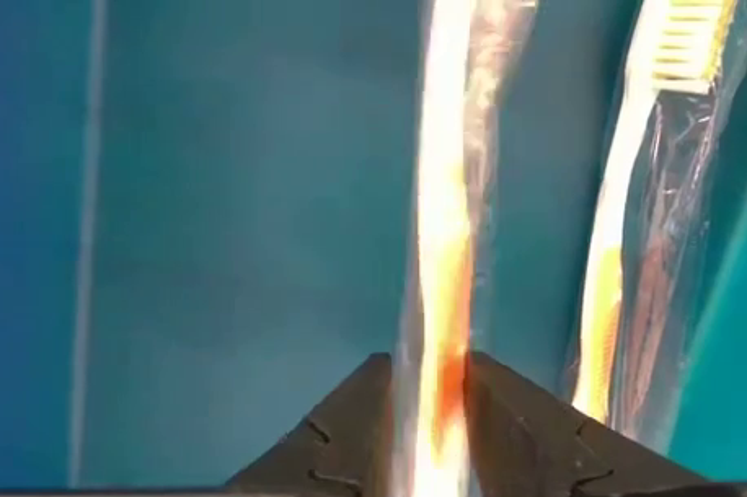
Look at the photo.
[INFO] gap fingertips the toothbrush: 0.085 m
